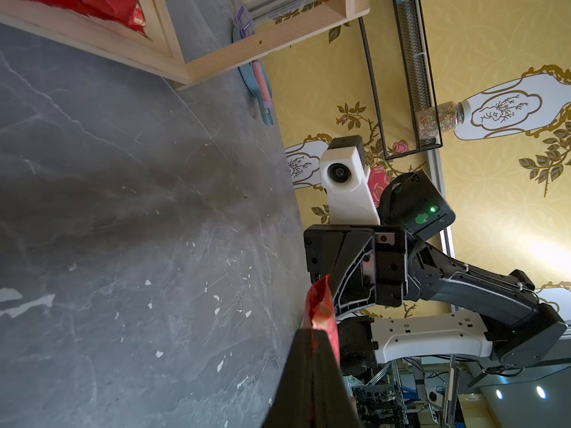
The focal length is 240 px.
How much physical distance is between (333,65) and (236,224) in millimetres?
560

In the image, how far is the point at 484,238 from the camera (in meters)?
0.661

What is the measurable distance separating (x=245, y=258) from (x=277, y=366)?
17.8 centimetres

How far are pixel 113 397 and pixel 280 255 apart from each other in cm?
34.6

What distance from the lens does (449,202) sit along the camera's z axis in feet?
2.180

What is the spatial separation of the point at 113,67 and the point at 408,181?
31.9cm

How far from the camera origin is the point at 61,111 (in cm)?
18.0

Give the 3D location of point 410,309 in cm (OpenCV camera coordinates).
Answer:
(41.6, 29.4, 76.1)

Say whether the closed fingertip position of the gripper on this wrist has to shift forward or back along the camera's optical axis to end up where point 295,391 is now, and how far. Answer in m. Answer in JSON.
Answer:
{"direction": "back", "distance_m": 0.030}

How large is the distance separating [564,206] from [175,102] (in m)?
0.958

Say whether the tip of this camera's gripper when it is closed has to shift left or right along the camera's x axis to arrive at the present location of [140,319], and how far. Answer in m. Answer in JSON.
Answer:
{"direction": "left", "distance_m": 0.123}

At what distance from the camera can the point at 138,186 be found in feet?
0.738

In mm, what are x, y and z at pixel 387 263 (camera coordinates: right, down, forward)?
(100, 45, 225)

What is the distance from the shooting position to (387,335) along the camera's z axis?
0.431 metres

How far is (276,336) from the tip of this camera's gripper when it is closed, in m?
0.353

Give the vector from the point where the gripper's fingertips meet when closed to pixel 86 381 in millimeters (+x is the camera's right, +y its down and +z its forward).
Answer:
(-133, 51, 68)

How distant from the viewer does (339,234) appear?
0.222 m

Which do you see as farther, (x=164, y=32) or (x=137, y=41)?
(x=164, y=32)

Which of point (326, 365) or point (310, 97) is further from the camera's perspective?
point (310, 97)

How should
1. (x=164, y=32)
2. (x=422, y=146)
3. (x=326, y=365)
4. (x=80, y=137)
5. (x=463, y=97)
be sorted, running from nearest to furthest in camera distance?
(x=326, y=365) → (x=80, y=137) → (x=164, y=32) → (x=422, y=146) → (x=463, y=97)

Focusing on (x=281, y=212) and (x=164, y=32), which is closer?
(x=164, y=32)

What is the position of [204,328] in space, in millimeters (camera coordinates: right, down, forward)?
(-84, 114, 265)

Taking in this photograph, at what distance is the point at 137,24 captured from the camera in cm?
20.4

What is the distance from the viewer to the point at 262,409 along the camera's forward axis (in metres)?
0.338

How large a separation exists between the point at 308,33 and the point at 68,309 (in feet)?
0.954

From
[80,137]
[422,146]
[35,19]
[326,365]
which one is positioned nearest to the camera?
[326,365]

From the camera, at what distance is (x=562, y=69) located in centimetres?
53.3
